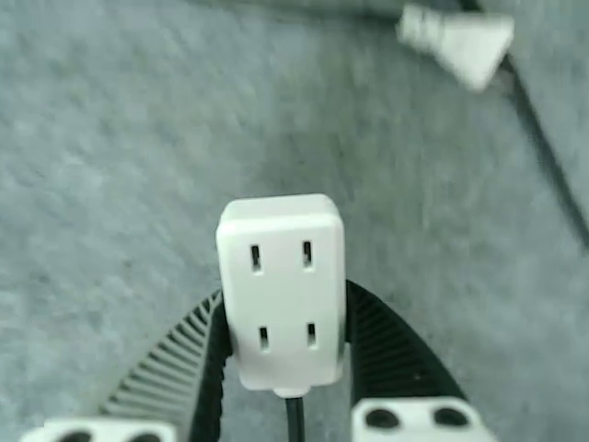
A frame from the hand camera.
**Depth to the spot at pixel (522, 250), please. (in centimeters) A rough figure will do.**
15 cm

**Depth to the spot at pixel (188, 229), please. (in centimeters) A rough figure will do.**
14 cm

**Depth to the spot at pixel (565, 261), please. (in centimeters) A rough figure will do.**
15 cm

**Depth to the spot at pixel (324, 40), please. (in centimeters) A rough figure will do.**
12 cm

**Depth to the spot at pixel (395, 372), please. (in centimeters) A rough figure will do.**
9 cm

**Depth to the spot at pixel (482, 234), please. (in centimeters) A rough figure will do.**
15 cm

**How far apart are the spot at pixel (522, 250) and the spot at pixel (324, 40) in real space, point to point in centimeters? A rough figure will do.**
10 cm

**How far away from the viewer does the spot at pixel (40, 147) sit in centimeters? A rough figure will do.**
13 cm

